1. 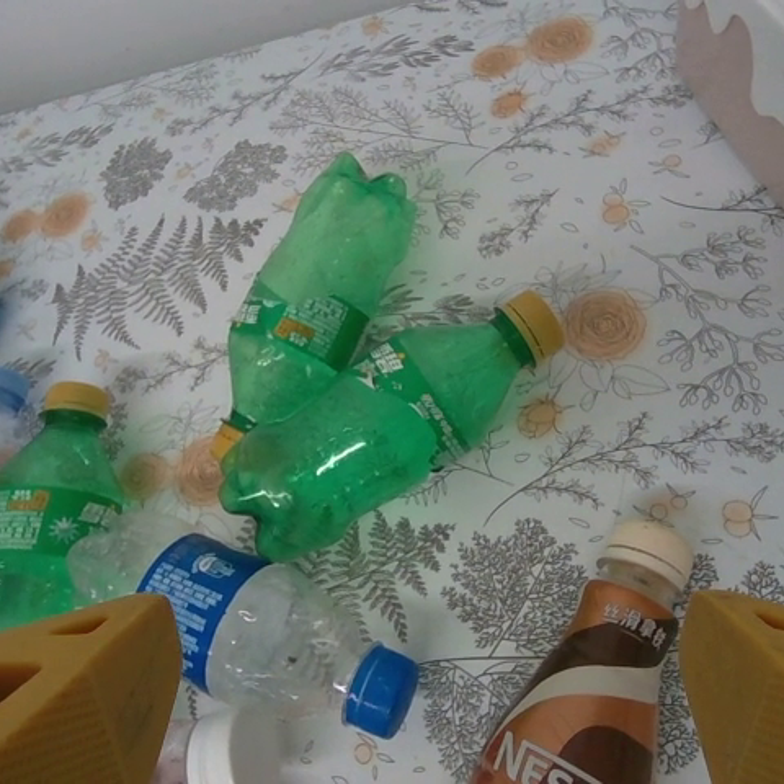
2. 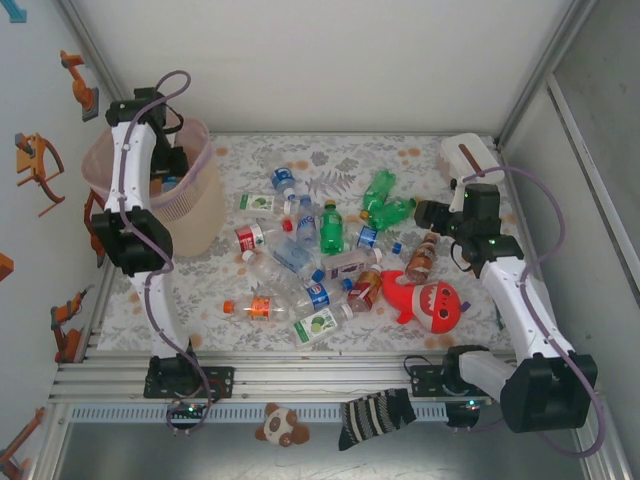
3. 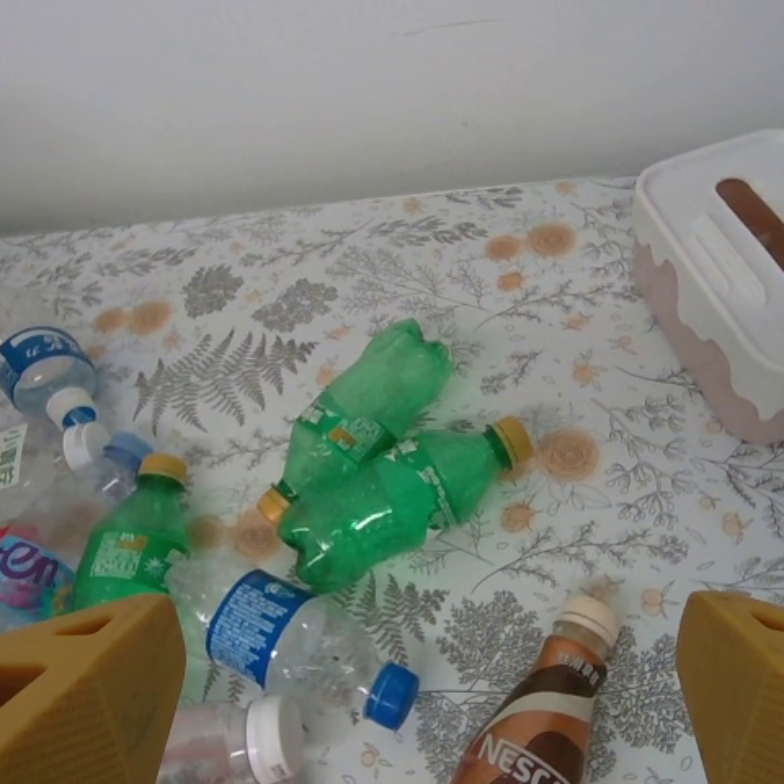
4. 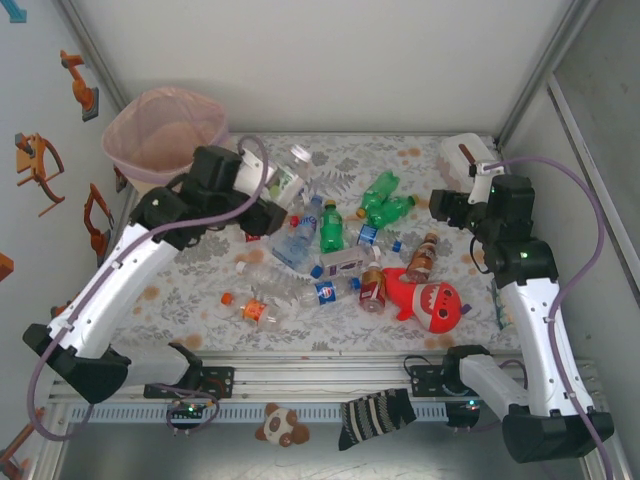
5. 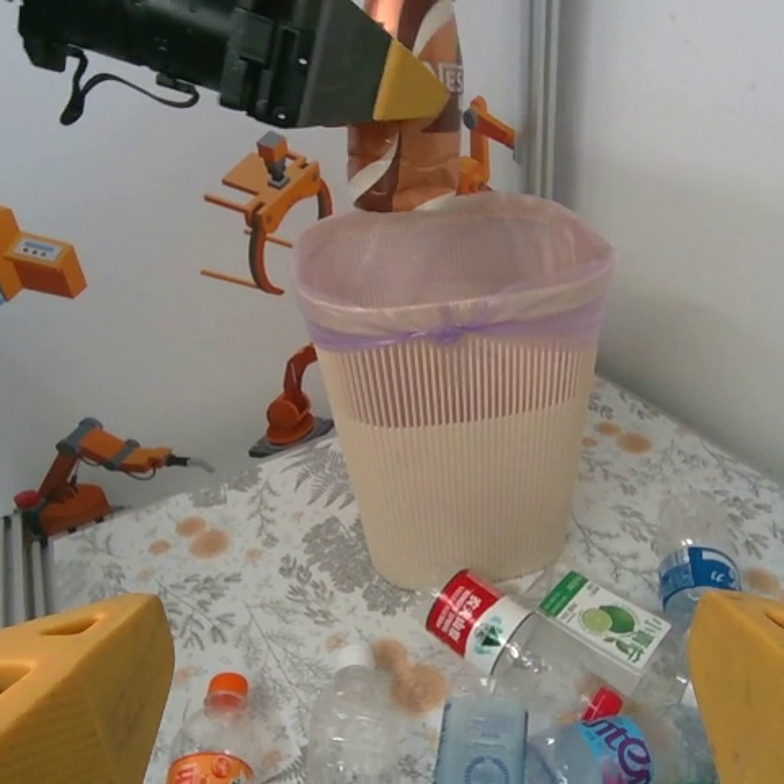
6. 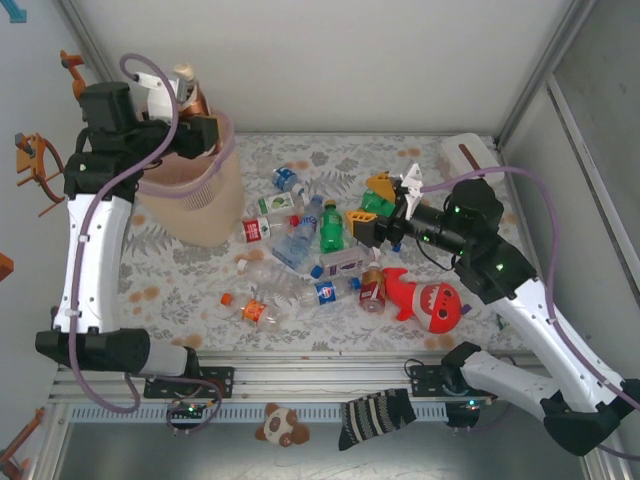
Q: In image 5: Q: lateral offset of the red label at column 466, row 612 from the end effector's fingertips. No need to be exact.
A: 30 millimeters to the right, roughly.
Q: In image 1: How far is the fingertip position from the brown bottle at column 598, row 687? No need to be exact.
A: 143 millimeters from the fingertips.
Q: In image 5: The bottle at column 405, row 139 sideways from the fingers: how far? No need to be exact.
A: Around 11 millimeters to the left.
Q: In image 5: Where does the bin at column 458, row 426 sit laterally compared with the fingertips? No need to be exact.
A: Roughly 23 millimeters to the right.
